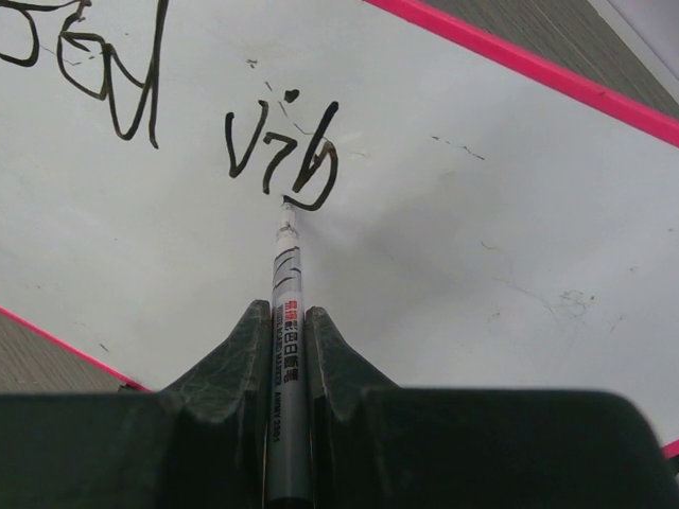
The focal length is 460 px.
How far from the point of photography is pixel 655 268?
169mm

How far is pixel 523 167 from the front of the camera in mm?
161

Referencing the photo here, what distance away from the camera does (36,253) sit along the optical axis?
270 millimetres

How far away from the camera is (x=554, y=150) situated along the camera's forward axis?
155 mm

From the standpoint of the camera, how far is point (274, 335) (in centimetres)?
12.1

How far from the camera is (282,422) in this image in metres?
0.093

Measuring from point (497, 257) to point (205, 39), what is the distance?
137 mm

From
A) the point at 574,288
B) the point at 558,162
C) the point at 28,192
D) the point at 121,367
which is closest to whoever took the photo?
the point at 558,162

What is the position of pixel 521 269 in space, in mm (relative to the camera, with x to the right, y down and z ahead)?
(69, 6, 183)

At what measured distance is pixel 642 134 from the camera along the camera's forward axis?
14.6cm

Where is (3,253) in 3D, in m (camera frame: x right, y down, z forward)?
(-0.219, 0.000, 0.279)

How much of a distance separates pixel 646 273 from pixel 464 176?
0.237 feet

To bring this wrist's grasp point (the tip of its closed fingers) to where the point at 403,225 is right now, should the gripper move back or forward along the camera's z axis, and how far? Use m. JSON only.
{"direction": "forward", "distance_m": 0.038}

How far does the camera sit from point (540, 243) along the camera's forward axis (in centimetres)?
17.4

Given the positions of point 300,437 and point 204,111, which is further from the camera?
point 204,111

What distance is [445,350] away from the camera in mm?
216

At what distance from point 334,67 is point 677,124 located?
105 mm

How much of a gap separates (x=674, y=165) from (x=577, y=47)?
337 millimetres

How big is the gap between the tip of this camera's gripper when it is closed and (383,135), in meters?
0.073

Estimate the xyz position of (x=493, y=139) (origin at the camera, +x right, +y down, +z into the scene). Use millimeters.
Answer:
(51, -38, 158)

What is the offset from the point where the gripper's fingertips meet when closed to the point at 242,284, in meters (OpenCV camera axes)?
(-0.033, -0.004, 0.083)

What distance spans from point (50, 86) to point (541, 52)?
0.396 metres

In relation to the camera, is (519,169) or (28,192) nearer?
(519,169)

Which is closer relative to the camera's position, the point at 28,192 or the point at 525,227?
the point at 525,227

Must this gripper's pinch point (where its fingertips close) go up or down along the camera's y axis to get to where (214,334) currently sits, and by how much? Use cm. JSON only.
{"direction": "down", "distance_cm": 2.7}

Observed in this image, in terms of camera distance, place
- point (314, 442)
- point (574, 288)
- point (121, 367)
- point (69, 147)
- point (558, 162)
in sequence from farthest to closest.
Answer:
point (121, 367) → point (69, 147) → point (574, 288) → point (558, 162) → point (314, 442)
